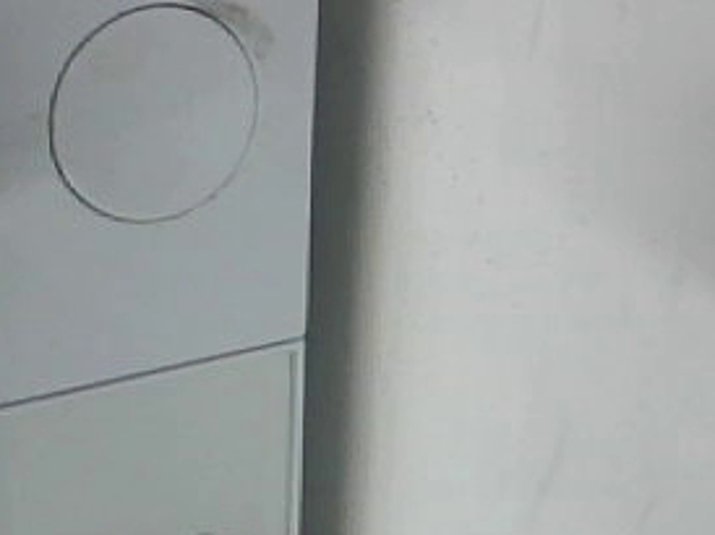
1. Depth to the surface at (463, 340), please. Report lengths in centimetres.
Roughly 22.4 centimetres
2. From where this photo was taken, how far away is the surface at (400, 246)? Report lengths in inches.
Roughly 9.3 inches
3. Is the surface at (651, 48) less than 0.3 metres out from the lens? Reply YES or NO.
YES
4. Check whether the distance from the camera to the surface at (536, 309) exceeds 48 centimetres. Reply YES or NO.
NO
